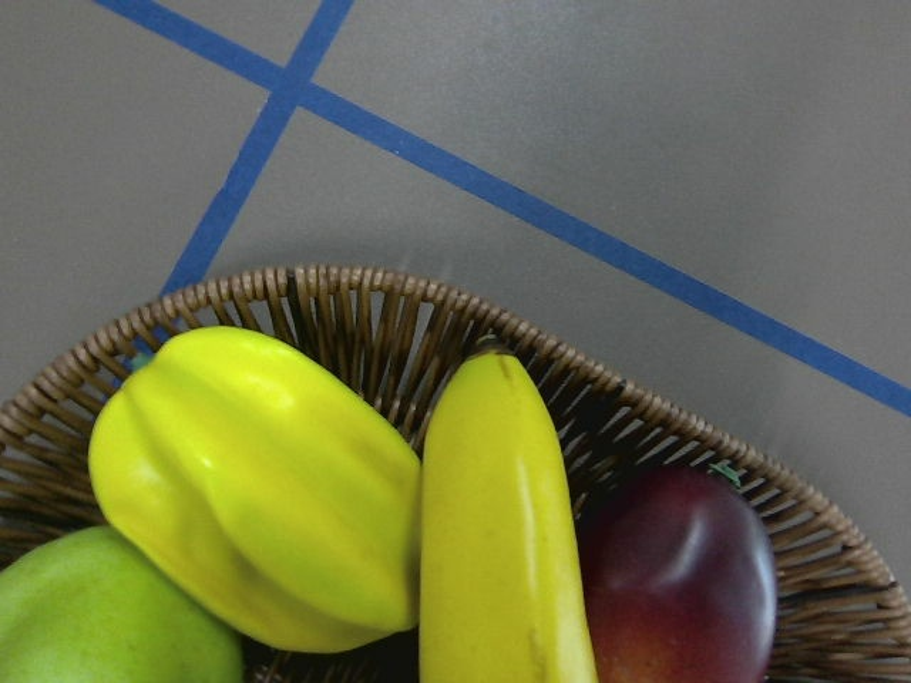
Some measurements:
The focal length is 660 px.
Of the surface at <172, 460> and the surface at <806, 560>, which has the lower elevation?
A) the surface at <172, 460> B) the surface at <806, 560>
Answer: B
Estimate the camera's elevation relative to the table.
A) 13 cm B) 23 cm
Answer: B
